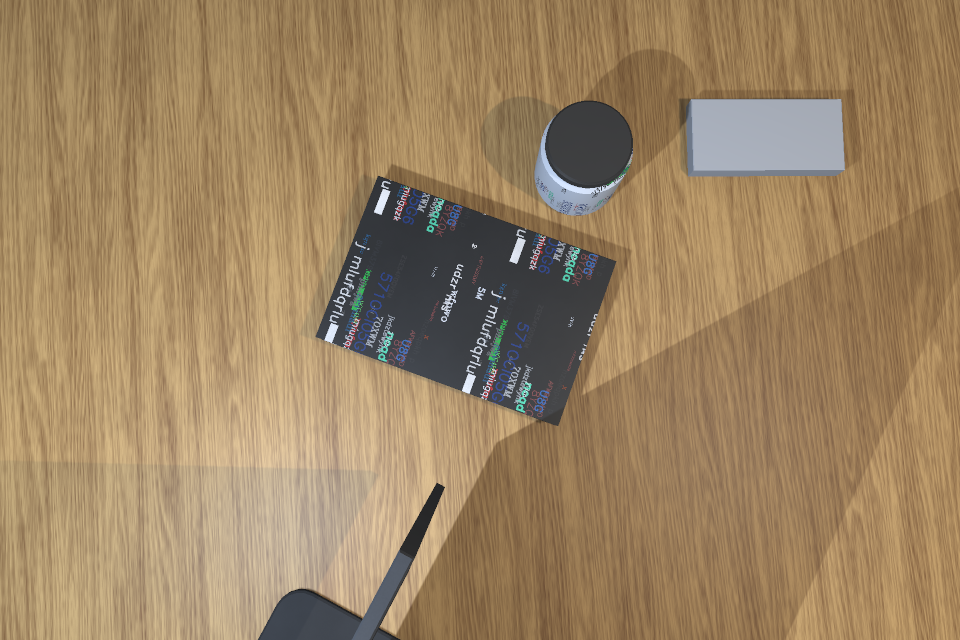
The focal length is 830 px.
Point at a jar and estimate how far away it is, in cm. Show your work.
Position in the image: (583, 157)
Opposite edges: (542, 137), (622, 177)
Size in pixels = √((622 − 542)² + (177 − 137)²) = 89 px
True size ≈ 7.9 cm
Depth = focal length × true size / size in pixels = 830 × 7.9 / 89 = 73.7 cm
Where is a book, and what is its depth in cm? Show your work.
Position in the image: (467, 300)
Opposite edges: (347, 256), (586, 343)
Size in pixels = √((586 − 347)² + (343 − 256)²) = 254 px
True size ≈ 24.5 cm
Depth = focal length × true size / size in pixels = 830 × 24.5 / 254 = 80.1 cm
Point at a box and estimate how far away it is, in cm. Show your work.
Position in the image: (765, 137)
Opposite edges: (687, 137), (842, 137)
Size in pixels = 842 − 687 = 155 px
True size ≈ 15.4 cm
Depth = focal length × true size / size in pixels = 830 × 15.4 / 155 = 82.5 cm
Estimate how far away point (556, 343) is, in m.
0.794
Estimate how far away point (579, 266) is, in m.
0.801
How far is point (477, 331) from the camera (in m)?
0.795
